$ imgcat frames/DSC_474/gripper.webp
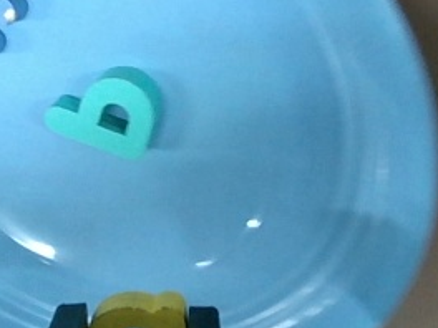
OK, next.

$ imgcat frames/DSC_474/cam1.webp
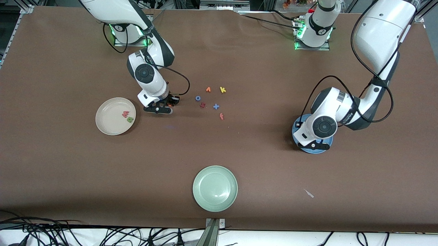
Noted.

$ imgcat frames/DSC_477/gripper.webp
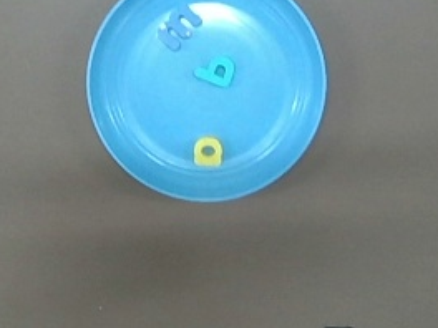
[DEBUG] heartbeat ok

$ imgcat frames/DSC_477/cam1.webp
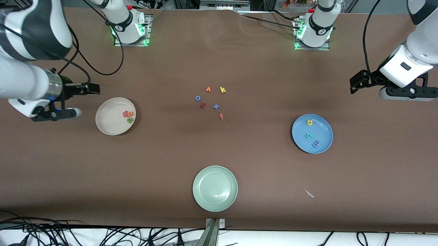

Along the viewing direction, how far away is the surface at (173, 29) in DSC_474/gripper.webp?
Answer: Roughly 17.1 centimetres.
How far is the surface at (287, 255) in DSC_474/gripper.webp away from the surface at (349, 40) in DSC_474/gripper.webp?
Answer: About 7.4 centimetres.
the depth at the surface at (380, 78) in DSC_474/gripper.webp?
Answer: 15.8 centimetres, roughly.
